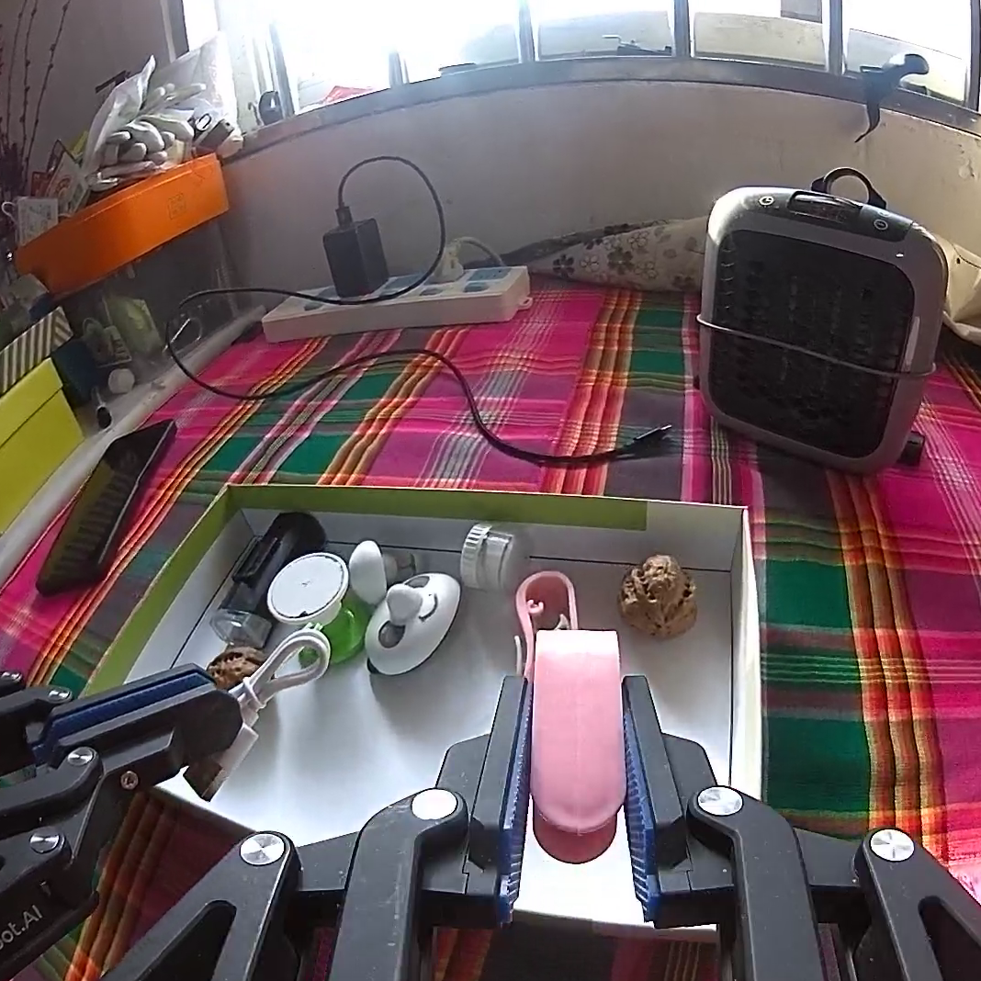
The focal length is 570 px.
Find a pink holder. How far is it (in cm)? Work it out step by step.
Position in the image: (574, 671)
Endpoints: (532, 719), (621, 713)
Size in the image = sqrt((621 - 532)**2 + (719 - 713)**2) = 89 px
Physical size ~ 1.7 cm
Distance = focal length * physical size / size in the image = 570 * 1.7 / 89 = 10.9 cm
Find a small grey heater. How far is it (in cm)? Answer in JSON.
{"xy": [825, 294], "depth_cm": 21.0}
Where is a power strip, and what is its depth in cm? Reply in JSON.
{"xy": [488, 294], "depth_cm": 41.0}
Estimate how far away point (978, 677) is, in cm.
17.7
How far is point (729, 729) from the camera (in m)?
0.18
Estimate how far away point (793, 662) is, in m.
0.19
